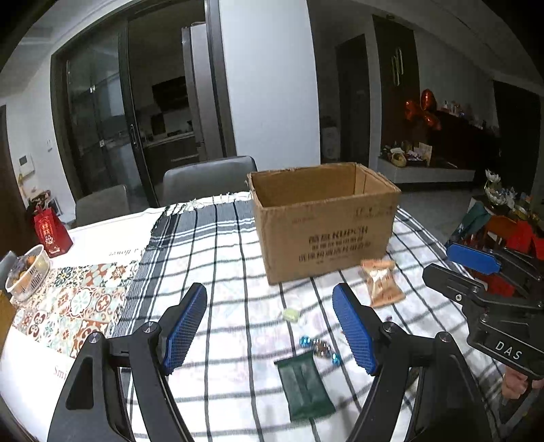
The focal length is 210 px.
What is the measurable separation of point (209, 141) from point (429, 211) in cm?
225.6

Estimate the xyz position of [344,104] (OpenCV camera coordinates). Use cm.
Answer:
(119.3, -201.4, 272.8)

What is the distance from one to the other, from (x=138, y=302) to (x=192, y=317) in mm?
331

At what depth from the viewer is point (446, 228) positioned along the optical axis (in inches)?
59.29

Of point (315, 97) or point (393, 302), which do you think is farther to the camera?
point (315, 97)

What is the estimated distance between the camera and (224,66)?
0.987 metres

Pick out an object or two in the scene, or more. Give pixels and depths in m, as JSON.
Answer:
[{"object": "green packet", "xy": [304, 389], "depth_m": 0.190}, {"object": "box", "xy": [323, 217], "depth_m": 0.281}, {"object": "tablecloth", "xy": [217, 244], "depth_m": 0.460}]

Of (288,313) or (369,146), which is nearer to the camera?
(288,313)

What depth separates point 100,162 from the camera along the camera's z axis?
124.3 centimetres

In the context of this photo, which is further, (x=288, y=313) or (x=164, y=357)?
(x=288, y=313)

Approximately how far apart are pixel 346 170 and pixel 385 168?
2149 mm

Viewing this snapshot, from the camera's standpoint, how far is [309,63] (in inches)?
40.21

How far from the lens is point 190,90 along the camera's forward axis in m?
1.226

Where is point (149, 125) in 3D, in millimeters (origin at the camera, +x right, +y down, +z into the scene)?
(-2107, -1844, 2880)

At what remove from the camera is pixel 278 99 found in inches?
45.48

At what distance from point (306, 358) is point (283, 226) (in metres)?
0.176

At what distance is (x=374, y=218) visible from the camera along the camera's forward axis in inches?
11.77

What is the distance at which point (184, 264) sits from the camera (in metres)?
0.413
